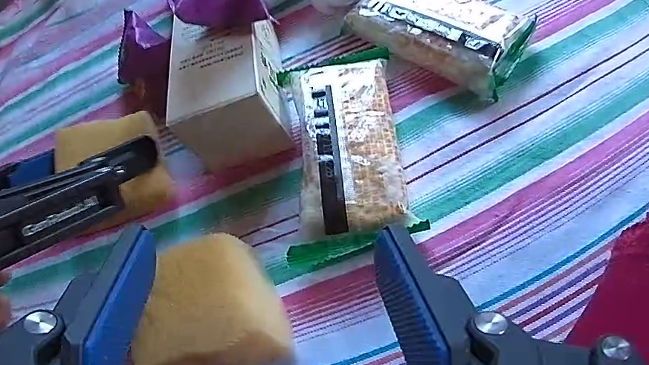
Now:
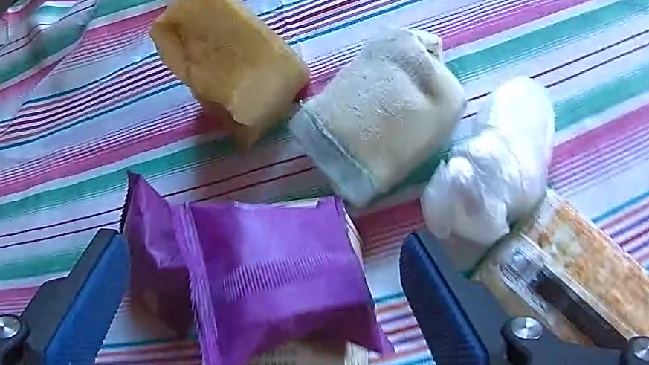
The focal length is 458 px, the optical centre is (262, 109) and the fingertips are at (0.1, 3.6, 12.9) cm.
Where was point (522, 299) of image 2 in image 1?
[376, 21]
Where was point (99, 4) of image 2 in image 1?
out of view
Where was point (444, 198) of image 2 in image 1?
out of view
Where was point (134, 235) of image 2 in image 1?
[128, 40]
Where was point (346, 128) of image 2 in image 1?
out of view
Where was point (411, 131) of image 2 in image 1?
out of view
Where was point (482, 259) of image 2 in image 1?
[347, 10]
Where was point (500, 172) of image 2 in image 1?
out of view
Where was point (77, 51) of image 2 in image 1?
out of view
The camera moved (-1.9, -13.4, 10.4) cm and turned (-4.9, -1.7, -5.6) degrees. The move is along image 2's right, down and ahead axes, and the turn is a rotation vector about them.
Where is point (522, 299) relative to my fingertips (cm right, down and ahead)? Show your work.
Match in image 1: (376, 21)
Lens distortion: too large to triangulate
Depth ≈ 13.9 cm
Right of the camera ≈ 9.6 cm
Down from the camera ≈ 7.0 cm
From the fingertips = (right, down, depth) - fingertips = (9.6, 7.0, 13.9) - (0.1, 3.6, 12.9) = (9.5, 3.4, 1.0) cm
Would closing now pinch that exact spot? no
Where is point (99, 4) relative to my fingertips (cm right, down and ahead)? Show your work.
Match in image 1: out of view, so can't triangulate
Depth ≈ 31.8 cm
Right of the camera ≈ -12.1 cm
Down from the camera ≈ -7.8 cm
From the fingertips = (right, down, depth) - fingertips = (-12.1, -7.8, 31.8) - (0.1, 3.6, 12.9) = (-12.2, -11.4, 18.9) cm
Would closing now pinch that exact spot? no
